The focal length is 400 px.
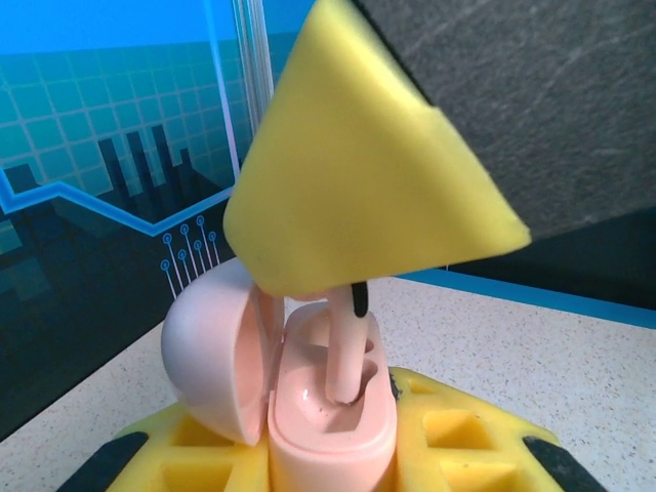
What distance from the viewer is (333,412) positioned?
7.1 cm

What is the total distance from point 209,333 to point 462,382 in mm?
495

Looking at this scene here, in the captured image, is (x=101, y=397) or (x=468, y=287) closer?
(x=101, y=397)

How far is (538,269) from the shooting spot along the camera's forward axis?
0.654 meters

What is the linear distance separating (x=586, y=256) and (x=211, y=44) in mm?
686

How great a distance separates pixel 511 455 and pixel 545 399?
480 mm

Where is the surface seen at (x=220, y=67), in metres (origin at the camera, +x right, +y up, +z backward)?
(-0.182, 0.303, -0.674)

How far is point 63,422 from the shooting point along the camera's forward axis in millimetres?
482

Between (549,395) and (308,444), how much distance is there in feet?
1.656

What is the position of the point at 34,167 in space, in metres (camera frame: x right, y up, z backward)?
(-0.340, 0.090, -0.458)

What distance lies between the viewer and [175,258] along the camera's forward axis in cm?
66.0

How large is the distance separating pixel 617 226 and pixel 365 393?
65.3 centimetres

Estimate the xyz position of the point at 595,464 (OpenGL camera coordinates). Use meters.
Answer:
(0.262, -0.216, -0.388)

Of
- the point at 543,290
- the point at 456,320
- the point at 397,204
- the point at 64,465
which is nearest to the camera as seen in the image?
the point at 397,204

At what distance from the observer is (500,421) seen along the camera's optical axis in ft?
0.230

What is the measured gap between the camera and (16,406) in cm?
47.8

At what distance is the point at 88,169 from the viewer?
1.681 feet

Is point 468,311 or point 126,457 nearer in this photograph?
point 126,457

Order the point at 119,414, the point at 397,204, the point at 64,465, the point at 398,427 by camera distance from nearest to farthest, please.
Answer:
the point at 397,204, the point at 398,427, the point at 64,465, the point at 119,414

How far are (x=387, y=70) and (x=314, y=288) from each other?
0.099 ft

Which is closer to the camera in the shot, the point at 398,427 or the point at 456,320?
the point at 398,427

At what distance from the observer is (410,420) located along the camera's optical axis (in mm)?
70

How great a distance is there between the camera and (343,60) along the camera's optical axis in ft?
0.131
